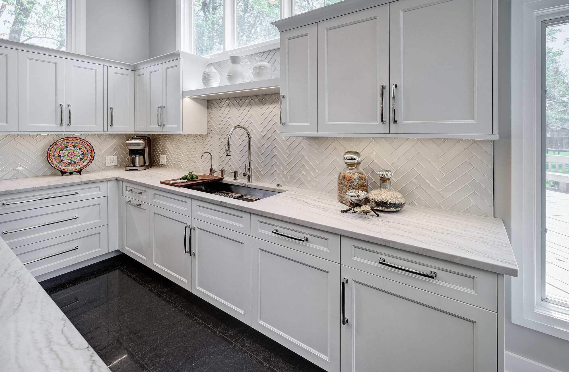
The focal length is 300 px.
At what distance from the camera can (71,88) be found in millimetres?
3064

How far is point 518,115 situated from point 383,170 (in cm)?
76

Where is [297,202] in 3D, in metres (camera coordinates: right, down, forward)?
(0.09, 0.11, 2.03)

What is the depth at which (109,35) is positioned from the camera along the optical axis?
3588 mm

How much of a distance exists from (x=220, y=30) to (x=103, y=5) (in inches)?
61.6

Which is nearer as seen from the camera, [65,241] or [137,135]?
[65,241]

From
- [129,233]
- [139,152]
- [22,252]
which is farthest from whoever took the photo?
[139,152]

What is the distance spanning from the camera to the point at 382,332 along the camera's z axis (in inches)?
55.9

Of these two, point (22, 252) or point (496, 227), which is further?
point (22, 252)

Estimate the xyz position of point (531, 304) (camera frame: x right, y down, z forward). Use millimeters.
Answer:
(1387, 665, 1664)

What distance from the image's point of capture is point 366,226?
4.98 ft

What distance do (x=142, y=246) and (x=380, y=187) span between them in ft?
7.71

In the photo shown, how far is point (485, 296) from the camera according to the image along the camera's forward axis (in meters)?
1.14

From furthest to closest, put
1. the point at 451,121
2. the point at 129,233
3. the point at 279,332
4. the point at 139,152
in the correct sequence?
the point at 139,152 > the point at 129,233 > the point at 279,332 > the point at 451,121

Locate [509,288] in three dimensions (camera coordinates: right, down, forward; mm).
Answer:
(1300, 590, 1713)

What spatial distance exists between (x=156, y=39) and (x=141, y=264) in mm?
2820

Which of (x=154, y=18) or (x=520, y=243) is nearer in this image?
(x=520, y=243)

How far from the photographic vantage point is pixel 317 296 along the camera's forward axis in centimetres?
164

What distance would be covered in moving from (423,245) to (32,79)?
11.7 ft

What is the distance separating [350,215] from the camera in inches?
67.9

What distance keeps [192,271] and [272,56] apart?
77.6 inches

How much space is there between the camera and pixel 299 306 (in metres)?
1.73

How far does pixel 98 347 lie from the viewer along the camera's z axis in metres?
1.95
